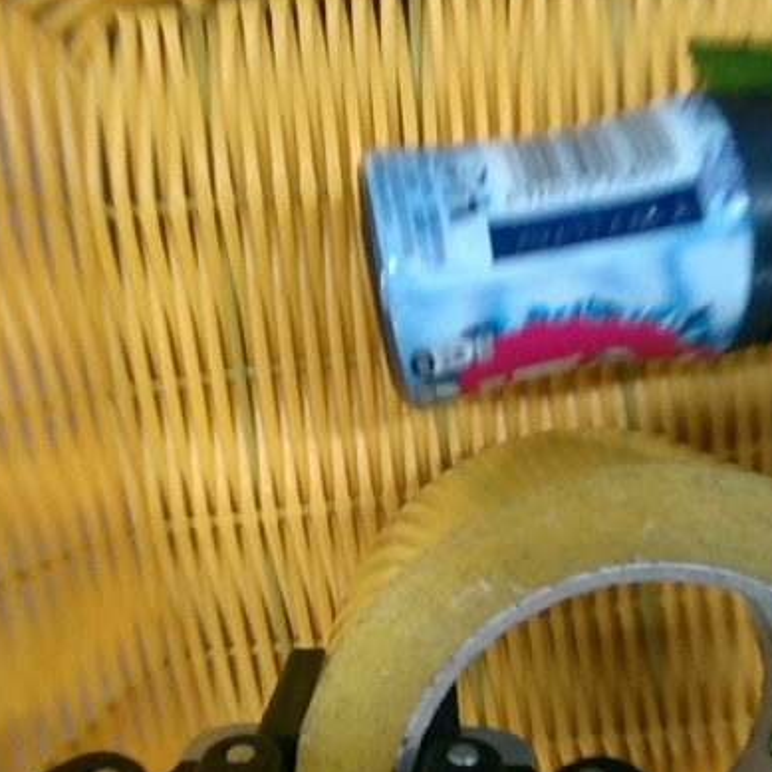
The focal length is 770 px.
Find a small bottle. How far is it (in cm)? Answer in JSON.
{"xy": [600, 239], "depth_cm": 12.3}
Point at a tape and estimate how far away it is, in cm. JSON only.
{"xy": [659, 618], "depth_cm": 18.3}
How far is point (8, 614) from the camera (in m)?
0.146
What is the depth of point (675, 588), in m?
0.181
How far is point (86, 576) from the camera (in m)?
0.164
